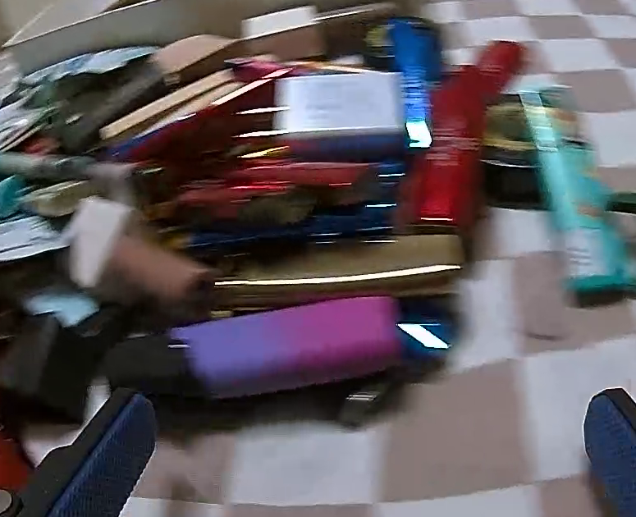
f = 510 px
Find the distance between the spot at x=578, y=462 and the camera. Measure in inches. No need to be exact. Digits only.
4
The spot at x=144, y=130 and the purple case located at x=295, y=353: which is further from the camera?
spot at x=144, y=130
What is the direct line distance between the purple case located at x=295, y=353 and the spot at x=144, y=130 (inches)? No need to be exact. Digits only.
7
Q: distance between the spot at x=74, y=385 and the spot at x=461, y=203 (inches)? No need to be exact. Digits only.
5
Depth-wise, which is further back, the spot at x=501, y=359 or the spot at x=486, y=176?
spot at x=486, y=176
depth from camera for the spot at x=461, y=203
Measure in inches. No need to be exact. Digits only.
6
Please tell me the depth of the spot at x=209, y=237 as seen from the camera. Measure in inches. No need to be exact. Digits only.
7
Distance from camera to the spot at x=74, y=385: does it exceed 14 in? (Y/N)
N
